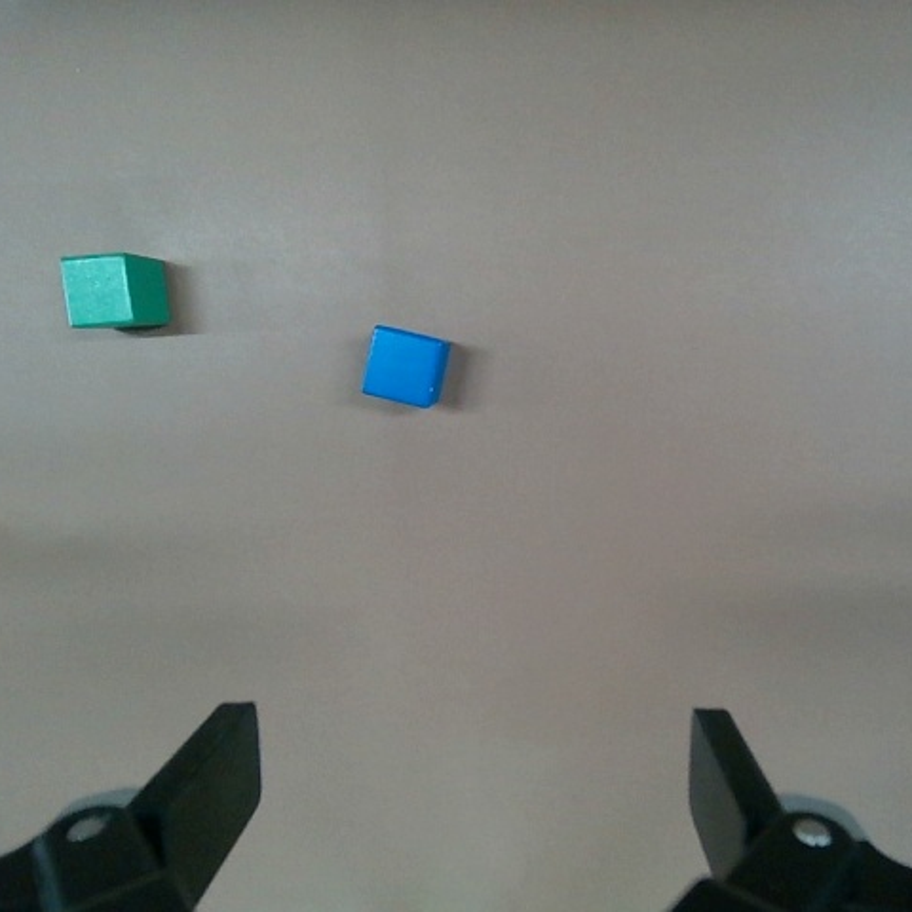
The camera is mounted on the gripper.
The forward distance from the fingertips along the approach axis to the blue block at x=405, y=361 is 36.7 cm.
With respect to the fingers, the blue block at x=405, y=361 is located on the left.
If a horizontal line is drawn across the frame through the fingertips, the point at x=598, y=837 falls below it.
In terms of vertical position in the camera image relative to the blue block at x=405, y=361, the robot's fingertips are further down.
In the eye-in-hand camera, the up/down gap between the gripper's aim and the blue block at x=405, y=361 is 8.6 cm up.
